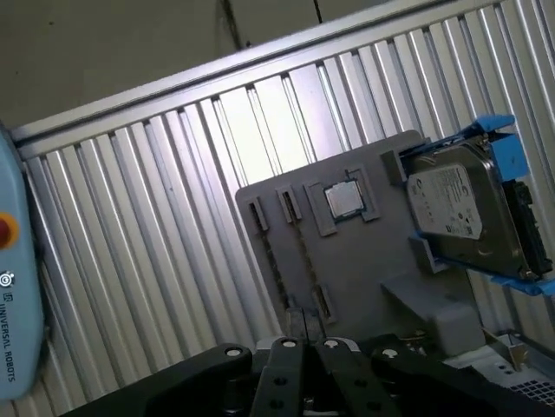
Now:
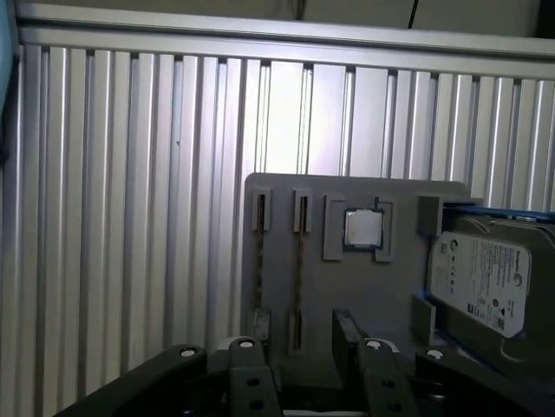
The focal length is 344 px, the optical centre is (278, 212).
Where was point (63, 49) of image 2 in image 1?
[56, 152]
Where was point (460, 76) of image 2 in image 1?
[377, 44]
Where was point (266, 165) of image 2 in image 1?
[247, 178]
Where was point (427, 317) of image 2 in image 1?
[423, 251]
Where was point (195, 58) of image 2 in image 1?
[159, 117]
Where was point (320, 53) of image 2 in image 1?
[255, 72]
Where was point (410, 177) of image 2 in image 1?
[368, 142]
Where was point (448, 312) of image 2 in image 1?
[438, 239]
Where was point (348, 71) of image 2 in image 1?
[283, 77]
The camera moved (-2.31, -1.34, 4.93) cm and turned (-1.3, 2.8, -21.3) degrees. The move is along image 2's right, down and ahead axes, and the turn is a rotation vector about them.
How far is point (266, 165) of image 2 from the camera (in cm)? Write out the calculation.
In image 1: (247, 178)
Lens distortion: small
Without the rotation = (247, 178) rotated by (1.3, -2.8, 21.3) degrees = (246, 158)
Disparity in x = 246 - 266 = -20 px
Pixels from centre = 246 - 278 = -32 px
Depth = (focal length * move right - pixels from centre * move ahead) / disparity = (344 * (-2.31) - (-32) * 4.93) / (-20) = (-794.64 - (-157.76)) / (-20) = -636.88 / (-20) = 31.8 cm
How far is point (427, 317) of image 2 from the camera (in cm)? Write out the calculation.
In image 1: (423, 251)
Lens distortion: small
Without the rotation = (423, 251) rotated by (1.3, -2.8, 21.3) degrees = (381, 289)
Disparity in x = 381 - 427 = -46 px
Pixels from centre = 381 - 278 = 103 px
Depth = (focal length * move right - pixels from centre * move ahead) / disparity = (344 * (-2.31) - 103 * 4.93) / (-46) = (-794.64 - 507.79) / (-46) = -1302.43 / (-46) = 28.3 cm
